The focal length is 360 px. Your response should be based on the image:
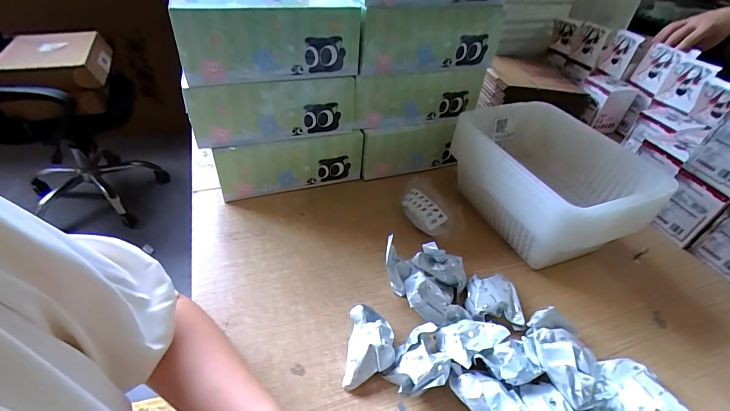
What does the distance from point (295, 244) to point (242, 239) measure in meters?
0.082

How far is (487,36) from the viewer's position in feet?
1.921

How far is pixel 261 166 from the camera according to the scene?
1.948 feet

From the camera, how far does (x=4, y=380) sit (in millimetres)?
189

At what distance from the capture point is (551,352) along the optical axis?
1.142 feet

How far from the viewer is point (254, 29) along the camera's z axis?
49.3 cm

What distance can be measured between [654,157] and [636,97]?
300mm

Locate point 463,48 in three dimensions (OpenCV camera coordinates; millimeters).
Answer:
(158, -253, 583)

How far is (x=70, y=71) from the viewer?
1317mm

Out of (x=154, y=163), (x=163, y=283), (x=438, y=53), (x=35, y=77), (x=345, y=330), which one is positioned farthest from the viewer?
(x=154, y=163)

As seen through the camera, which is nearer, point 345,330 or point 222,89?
point 345,330

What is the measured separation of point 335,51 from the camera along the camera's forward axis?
541mm

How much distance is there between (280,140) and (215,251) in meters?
0.201

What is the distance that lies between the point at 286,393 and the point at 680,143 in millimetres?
761

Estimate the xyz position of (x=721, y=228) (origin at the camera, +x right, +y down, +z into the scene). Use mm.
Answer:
(545, 36, 553)

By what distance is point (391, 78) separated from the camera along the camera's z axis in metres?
0.591

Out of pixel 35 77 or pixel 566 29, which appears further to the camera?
pixel 35 77

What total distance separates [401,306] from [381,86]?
0.339m

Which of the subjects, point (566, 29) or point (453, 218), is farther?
point (566, 29)

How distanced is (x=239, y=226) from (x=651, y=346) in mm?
588

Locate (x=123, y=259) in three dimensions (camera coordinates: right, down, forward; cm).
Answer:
(-22.5, 5.0, 33.7)

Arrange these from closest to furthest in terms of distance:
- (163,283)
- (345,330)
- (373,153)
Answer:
(163,283) < (345,330) < (373,153)

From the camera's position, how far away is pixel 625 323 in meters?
0.480
